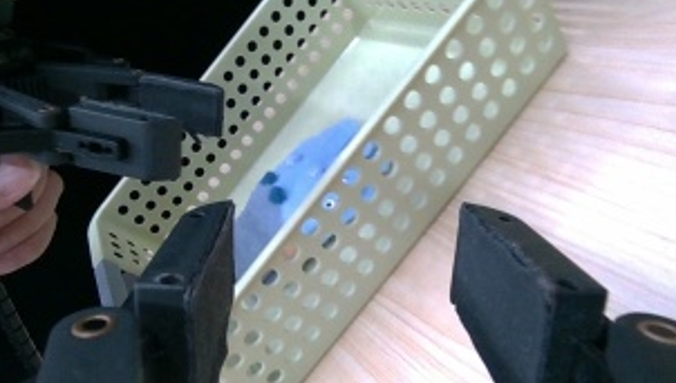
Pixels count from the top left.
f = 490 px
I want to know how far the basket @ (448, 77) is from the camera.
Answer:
Depth: 23.6 centimeters.
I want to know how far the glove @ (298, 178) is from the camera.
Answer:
Depth: 32.7 centimeters.
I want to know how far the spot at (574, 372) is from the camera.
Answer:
Depth: 7.5 centimeters.
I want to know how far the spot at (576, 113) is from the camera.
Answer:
Depth: 25.7 centimeters.
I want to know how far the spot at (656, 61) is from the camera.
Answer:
Depth: 24.6 centimeters.
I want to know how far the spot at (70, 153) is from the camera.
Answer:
Depth: 17.9 centimeters.
